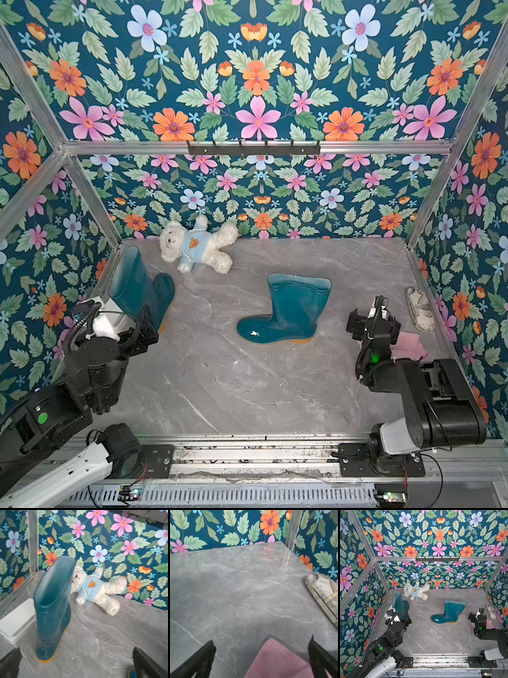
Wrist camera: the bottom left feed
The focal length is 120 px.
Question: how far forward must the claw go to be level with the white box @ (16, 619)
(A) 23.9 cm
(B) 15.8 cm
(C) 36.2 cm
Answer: A

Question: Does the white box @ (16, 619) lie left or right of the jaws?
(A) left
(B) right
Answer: A

